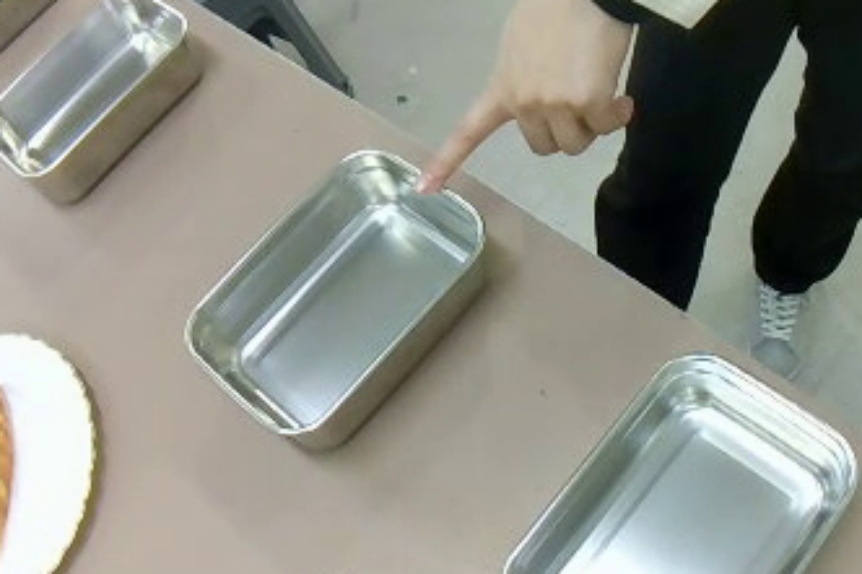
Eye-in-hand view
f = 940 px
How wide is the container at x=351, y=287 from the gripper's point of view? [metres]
0.190 metres
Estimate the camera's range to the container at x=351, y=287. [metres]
0.631 metres
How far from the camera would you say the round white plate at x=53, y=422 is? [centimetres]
59.9 centimetres
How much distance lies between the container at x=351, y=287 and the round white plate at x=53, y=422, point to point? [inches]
9.5 inches
